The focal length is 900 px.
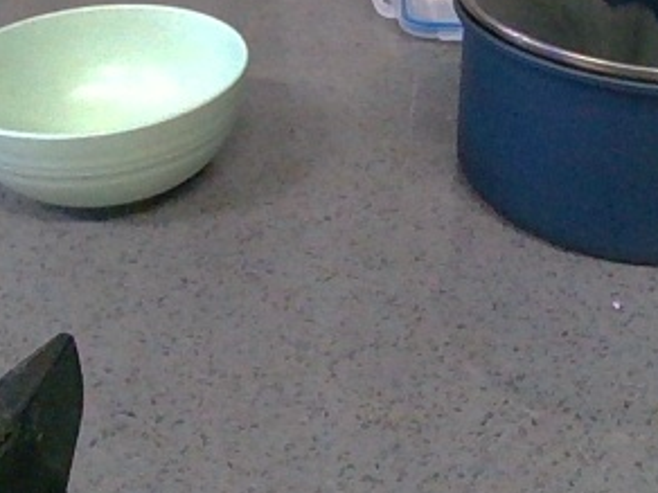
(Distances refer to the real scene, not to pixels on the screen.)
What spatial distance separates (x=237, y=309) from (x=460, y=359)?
0.279 feet

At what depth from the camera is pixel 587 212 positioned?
13.64 inches

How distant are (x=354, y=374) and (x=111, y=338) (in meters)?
0.089

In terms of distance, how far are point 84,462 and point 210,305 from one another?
0.080m

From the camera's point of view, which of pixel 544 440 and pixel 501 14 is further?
pixel 501 14

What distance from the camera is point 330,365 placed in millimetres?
315

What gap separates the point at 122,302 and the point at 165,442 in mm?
74

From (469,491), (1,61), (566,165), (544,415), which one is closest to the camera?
(469,491)

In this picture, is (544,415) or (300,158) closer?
(544,415)

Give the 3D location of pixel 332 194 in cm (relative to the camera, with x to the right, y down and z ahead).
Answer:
(0.2, -2.4, 40.2)

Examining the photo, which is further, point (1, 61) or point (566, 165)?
point (1, 61)

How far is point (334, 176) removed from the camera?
0.414m

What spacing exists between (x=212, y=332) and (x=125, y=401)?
0.137ft

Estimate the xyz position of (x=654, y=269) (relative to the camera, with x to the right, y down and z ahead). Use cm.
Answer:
(12.9, 0.9, 35.2)

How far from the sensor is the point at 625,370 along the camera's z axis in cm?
30.8

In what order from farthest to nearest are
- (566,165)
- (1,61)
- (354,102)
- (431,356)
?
(354,102)
(1,61)
(566,165)
(431,356)

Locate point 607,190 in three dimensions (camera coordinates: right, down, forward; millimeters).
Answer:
(105, -21, 336)

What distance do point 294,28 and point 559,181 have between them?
0.875ft

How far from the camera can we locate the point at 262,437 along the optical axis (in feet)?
0.952

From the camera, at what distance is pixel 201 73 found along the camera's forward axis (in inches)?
17.11

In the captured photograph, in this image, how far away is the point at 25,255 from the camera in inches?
14.63

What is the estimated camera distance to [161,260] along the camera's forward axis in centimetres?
36.7

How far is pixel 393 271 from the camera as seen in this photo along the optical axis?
357mm
